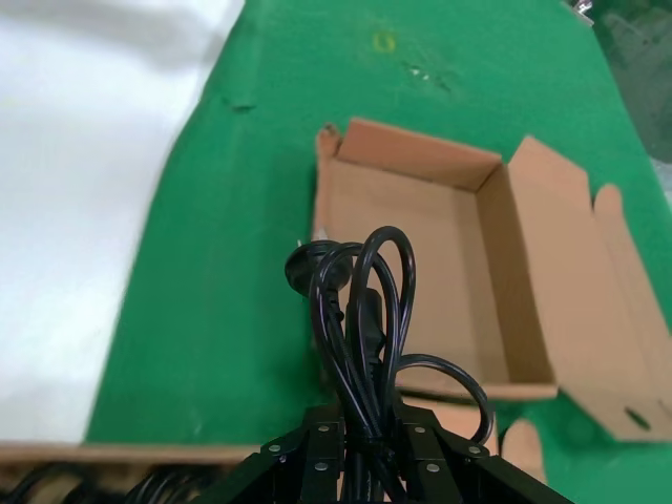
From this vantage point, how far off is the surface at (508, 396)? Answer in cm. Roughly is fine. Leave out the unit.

32

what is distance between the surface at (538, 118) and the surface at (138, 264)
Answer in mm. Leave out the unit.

563

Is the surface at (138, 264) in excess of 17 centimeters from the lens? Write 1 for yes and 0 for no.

1

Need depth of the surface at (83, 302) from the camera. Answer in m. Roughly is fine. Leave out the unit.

0.31

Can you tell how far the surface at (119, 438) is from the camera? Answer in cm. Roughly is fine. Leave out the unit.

28

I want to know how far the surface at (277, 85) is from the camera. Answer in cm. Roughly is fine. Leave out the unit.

47

